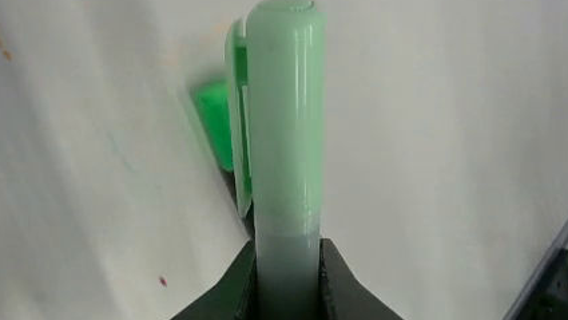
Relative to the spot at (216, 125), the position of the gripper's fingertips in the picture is lower.
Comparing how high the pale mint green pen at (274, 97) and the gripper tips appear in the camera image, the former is higher.
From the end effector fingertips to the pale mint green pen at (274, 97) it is 6.4 cm.
